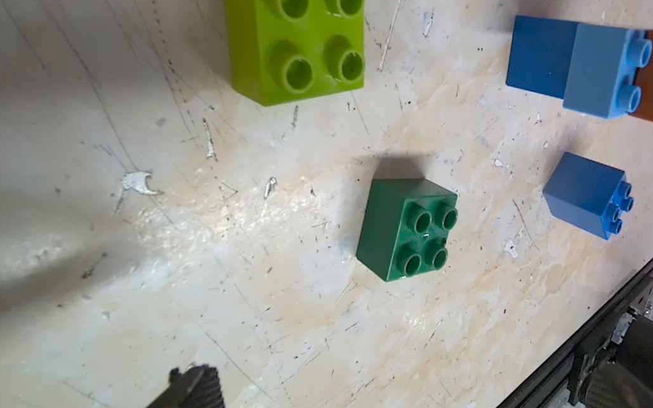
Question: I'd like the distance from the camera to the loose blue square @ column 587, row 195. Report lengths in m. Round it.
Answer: 0.23 meters

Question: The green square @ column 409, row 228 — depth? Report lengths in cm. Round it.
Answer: 15 centimeters

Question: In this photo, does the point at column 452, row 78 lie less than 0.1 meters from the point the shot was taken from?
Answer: no

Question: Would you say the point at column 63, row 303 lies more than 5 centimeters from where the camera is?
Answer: yes

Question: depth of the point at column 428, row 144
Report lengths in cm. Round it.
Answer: 18 centimeters

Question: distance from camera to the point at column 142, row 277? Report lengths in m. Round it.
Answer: 0.13 meters

